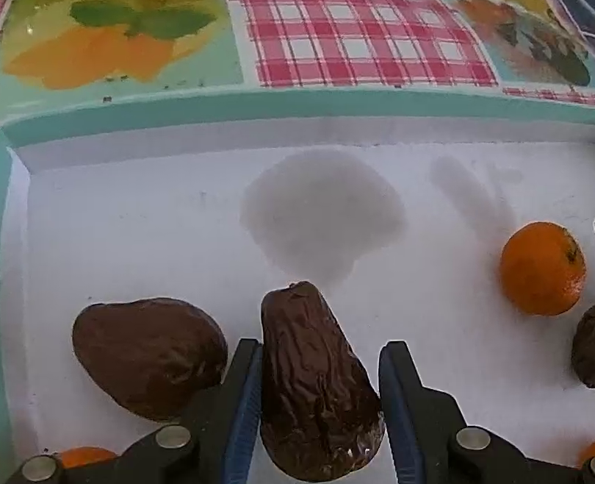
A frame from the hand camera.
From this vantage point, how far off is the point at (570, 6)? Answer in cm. Roughly 28.2 centimeters
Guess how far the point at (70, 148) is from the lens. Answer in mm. Roughly 139 millimeters
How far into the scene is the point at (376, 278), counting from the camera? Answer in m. Roughly 0.158 meters
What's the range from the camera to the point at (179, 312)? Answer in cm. Roughly 11.6 centimeters
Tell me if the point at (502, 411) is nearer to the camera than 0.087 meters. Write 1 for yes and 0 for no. 0
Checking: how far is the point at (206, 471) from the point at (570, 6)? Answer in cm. Roughly 39.3 centimeters
